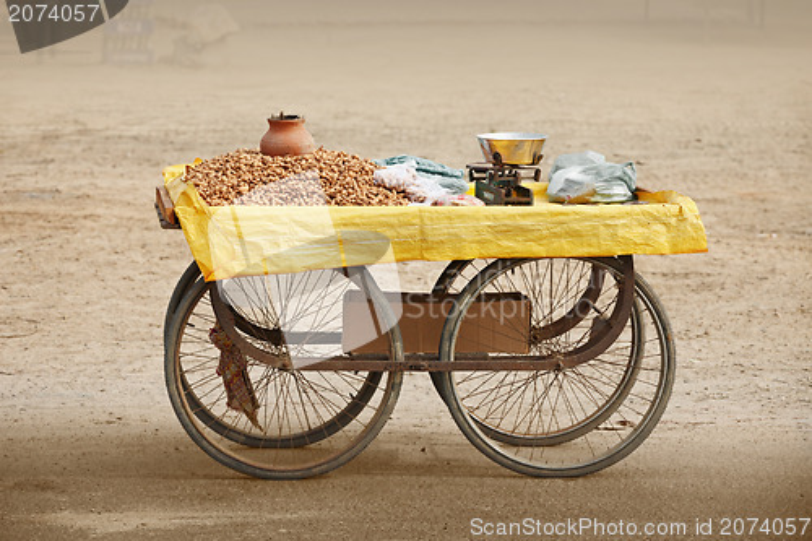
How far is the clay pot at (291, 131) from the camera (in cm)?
822.0
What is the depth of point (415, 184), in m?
7.94
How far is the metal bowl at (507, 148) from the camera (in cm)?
790.8
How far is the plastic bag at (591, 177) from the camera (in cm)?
799.8
